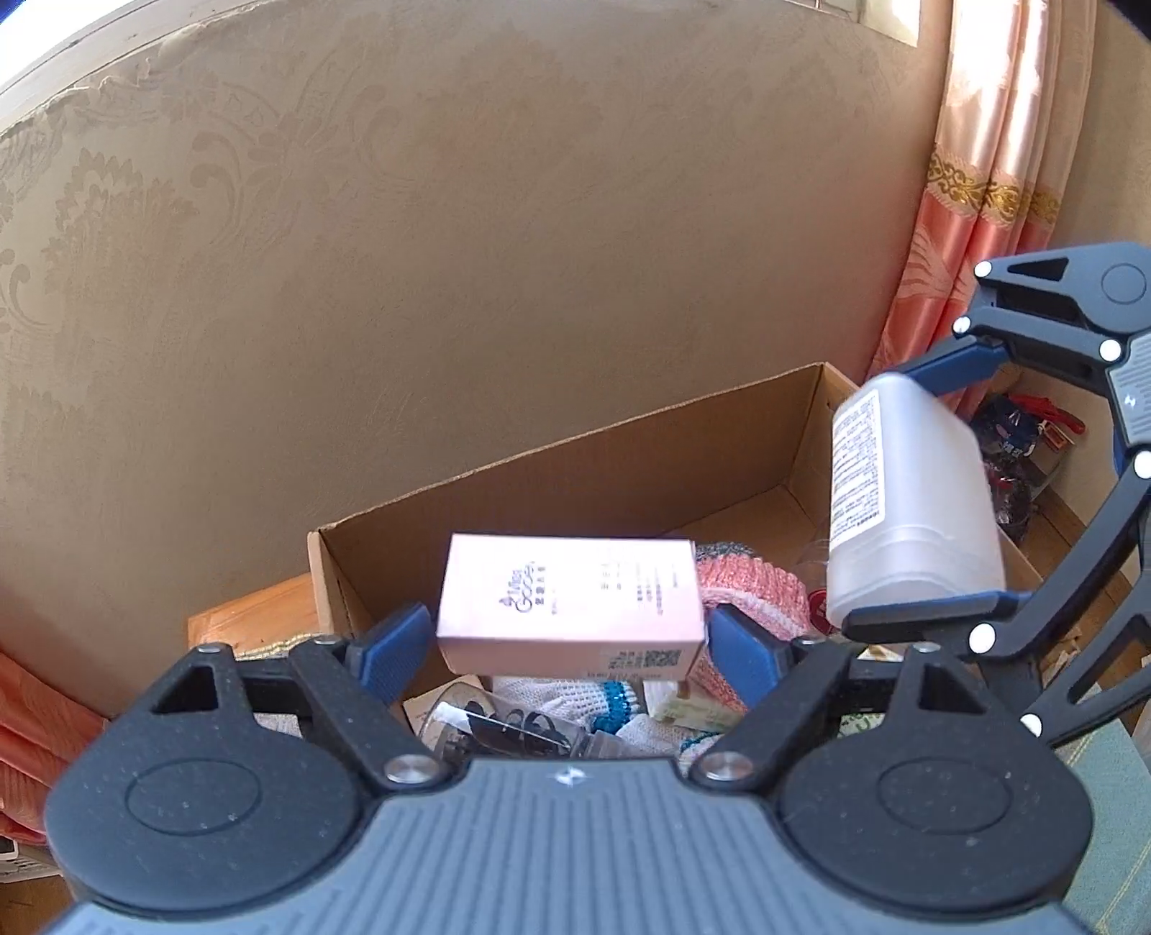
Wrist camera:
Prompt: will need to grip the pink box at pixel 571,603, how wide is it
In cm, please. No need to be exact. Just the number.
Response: 4

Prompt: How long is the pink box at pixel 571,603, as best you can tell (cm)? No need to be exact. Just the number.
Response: 6

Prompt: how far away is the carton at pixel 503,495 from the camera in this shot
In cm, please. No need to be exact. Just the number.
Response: 25

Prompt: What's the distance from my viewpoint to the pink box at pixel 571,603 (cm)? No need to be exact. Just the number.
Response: 13

